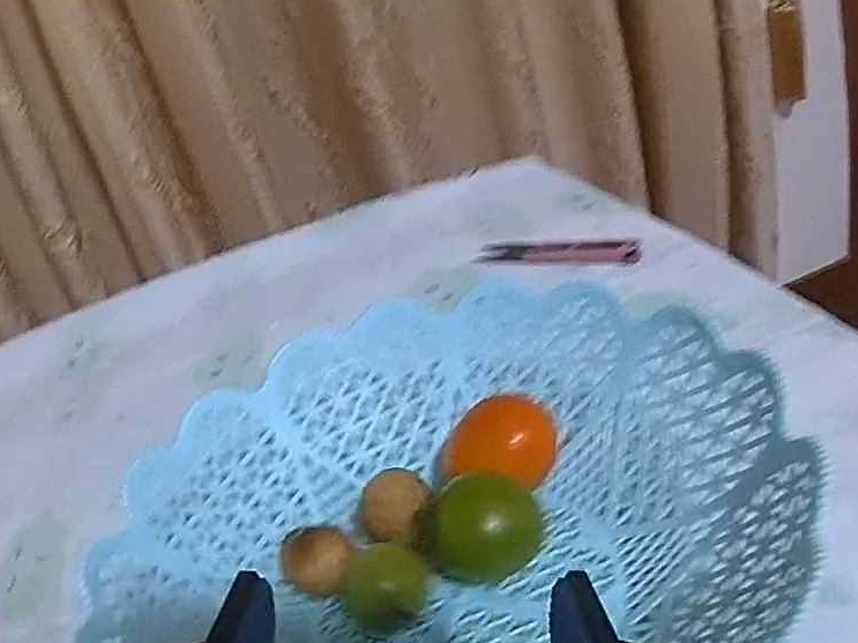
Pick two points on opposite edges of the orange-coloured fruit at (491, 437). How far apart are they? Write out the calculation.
Real span ≈ 3.8 cm
Opposite edges: (449, 434), (559, 444)
Span in the image = √((559 − 449)² + (444 − 434)²) = 110 px
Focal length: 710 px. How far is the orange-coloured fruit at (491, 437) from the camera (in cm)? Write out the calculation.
Depth = focal length × real span / span in the image = 710 × 3.8 / 110 = 24.5 cm
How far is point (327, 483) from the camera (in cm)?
27.1
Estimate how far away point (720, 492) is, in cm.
19.6
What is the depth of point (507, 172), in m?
0.54
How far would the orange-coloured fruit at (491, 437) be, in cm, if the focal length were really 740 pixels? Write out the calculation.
Depth = focal length × real span / span in the image = 740 × 3.8 / 110 = 25.6 cm
